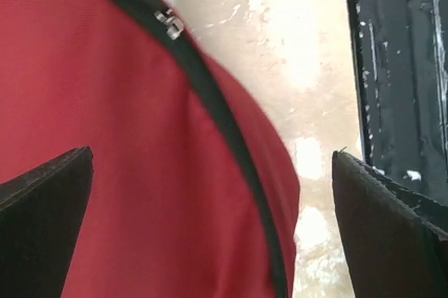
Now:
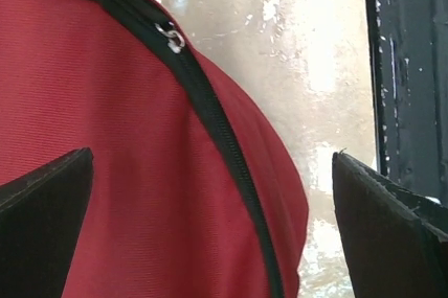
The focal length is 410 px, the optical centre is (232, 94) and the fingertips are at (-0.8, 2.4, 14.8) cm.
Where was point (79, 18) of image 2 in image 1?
[83, 8]
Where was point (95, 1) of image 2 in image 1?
out of view
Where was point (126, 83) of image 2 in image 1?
[131, 68]
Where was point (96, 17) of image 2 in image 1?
[100, 7]
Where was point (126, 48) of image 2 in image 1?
[128, 36]
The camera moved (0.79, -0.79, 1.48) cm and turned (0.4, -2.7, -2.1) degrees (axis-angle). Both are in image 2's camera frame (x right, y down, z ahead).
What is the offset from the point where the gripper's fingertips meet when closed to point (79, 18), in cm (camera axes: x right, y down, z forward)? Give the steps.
Same point in image 1: (83, 8)
Lens distortion: small
Without the rotation = (83, 8) rotated by (-0.4, 2.7, 2.1) degrees = (108, 7)
Disparity in x = 108 - 79 = 29 px
Pixels from centre = 108 - 232 = -124 px
Depth = (focal length * move right - pixels from centre * move ahead) / disparity = (410 * 0.79 - (-124) * 1.48) / 29 = (323.9 - (-183.52)) / 29 = 507.42 / 29 = 17.5 cm
Right of the camera = (x - centre x) * depth / focal length = (79 - 232) * 17.5 / 410 = -6.5 cm
Down from the camera = (y - centre y) * depth / focal length = (18 - 94) * 17.5 / 410 = -3.2 cm
From the fingertips = (right, down, depth) - fingertips = (-6.5, -3.2, 17.5) - (-0.8, 2.4, 14.8) = (-5.7, -5.6, 2.7) cm
If I closed now, would that point be between the fingertips? no
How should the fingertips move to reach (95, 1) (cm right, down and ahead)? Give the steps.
Same point in image 1: out of view, so can't triangulate
Estimated depth ~ 18.0 cm
Right of the camera = (x - centre x) * depth / focal length = (95 - 232) * 18.0 / 410 = -6.0 cm
Down from the camera = (y - centre y) * depth / focal length = (1 - 94) * 18.0 / 410 = -4.1 cm
From the fingertips = (right, down, depth) - fingertips = (-6.0, -4.1, 18.0) - (-0.8, 2.4, 14.8) = (-5.2, -6.5, 3.2) cm
If I closed now, would that point be between the fingertips? no
